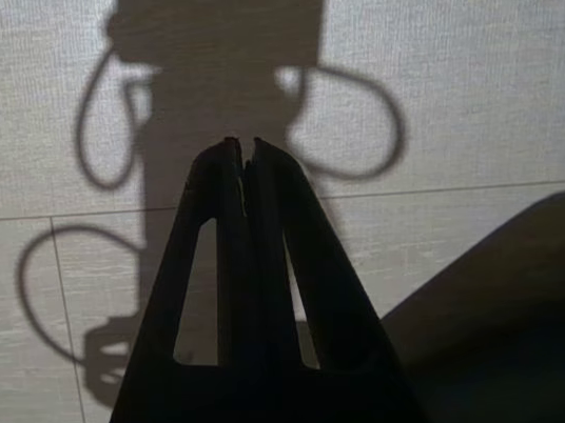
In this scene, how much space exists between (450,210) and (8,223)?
1.019 feet

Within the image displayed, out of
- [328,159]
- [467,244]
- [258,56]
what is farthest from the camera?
[467,244]

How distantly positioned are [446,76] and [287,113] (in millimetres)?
105

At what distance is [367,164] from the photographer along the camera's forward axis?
1.578 feet

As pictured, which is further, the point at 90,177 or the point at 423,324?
the point at 423,324

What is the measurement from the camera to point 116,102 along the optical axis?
44.1 cm

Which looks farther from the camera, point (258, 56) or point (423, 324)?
point (423, 324)

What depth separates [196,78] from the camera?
0.442 metres

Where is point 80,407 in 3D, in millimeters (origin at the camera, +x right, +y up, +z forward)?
(-160, -155, 531)

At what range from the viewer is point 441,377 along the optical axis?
1.760ft

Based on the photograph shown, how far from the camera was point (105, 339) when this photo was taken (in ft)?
1.671

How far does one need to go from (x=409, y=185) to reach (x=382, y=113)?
0.057 m

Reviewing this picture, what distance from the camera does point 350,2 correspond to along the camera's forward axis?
0.437 metres

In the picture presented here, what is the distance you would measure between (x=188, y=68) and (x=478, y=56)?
0.612ft

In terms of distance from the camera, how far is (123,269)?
1.607ft

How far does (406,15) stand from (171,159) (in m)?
0.177

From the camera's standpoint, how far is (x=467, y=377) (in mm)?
524

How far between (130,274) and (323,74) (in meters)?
0.196

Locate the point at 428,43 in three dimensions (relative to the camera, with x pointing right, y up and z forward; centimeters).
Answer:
(9.1, 10.8, 45.3)

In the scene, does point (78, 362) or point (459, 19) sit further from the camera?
point (78, 362)

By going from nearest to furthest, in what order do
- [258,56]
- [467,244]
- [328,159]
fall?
1. [258,56]
2. [328,159]
3. [467,244]

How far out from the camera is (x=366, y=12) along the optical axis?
1.445 feet

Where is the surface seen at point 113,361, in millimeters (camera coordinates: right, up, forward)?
(-130, -115, 519)
